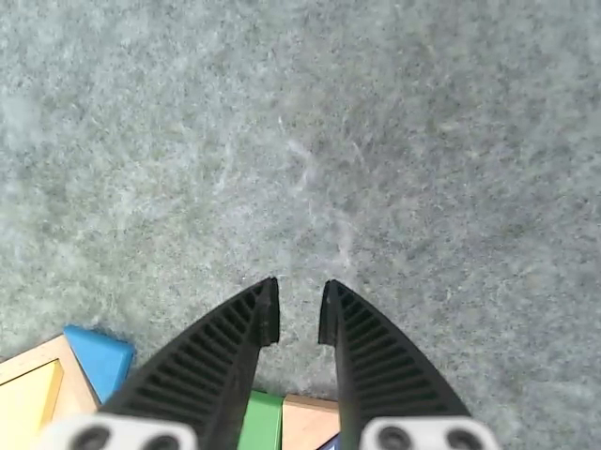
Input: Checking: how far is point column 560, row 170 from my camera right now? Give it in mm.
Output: 165 mm
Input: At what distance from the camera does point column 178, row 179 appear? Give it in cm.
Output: 20.2 cm
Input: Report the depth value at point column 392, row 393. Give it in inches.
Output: 3.4 in
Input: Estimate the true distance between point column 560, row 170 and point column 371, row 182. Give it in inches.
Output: 2.9 in
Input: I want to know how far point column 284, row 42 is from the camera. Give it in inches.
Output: 7.3 in
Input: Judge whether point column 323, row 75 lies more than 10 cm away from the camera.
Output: yes
